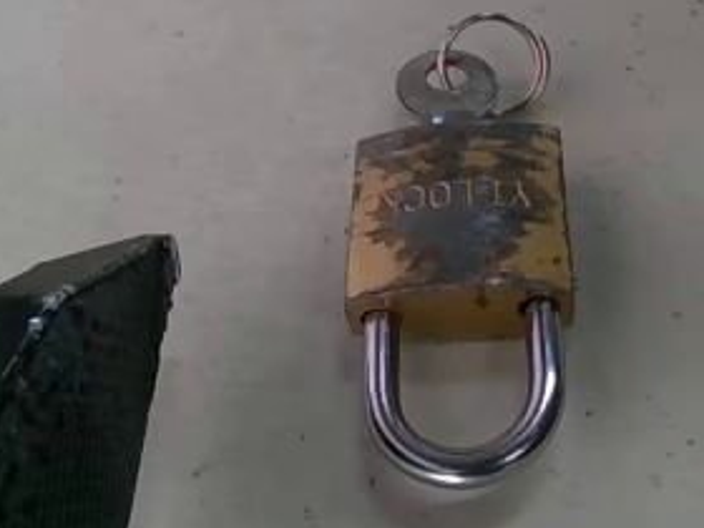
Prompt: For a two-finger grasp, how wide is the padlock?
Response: 2.2 centimetres wide.

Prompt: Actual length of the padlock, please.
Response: Probably 3.8 centimetres.

